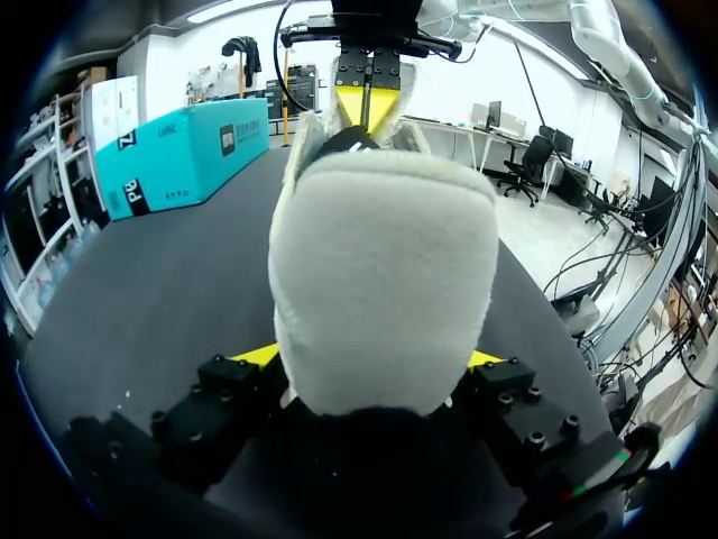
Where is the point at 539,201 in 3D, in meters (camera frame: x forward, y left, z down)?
(2.595, -2.470, -0.880)

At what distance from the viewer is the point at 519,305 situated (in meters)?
0.17

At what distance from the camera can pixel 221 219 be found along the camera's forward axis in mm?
259

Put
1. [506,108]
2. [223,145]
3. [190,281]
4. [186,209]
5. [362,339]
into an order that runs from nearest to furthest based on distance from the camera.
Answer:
[362,339] < [190,281] < [186,209] < [223,145] < [506,108]

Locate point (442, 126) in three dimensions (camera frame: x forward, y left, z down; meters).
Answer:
(2.246, -0.882, -1.552)

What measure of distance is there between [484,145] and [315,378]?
11.158 feet

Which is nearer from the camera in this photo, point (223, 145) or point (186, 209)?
point (186, 209)

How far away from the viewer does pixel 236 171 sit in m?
0.41

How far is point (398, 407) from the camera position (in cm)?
6.3

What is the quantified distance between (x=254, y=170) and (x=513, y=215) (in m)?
2.49

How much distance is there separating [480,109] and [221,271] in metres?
3.57

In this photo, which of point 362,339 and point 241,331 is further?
point 241,331

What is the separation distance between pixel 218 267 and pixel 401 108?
0.20 meters

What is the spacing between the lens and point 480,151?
104.82 inches

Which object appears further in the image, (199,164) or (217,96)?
(217,96)

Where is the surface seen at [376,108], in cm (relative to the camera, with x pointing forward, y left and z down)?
(13.6, -0.8, -10.6)

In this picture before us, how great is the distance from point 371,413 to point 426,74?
3371 millimetres

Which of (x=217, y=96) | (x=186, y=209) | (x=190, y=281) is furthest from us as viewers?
(x=217, y=96)

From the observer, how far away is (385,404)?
2.45 inches

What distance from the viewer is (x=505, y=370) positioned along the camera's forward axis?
0.07 m

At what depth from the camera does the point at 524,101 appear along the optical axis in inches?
90.80

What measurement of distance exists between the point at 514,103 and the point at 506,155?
874 millimetres

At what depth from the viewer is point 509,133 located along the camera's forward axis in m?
2.61
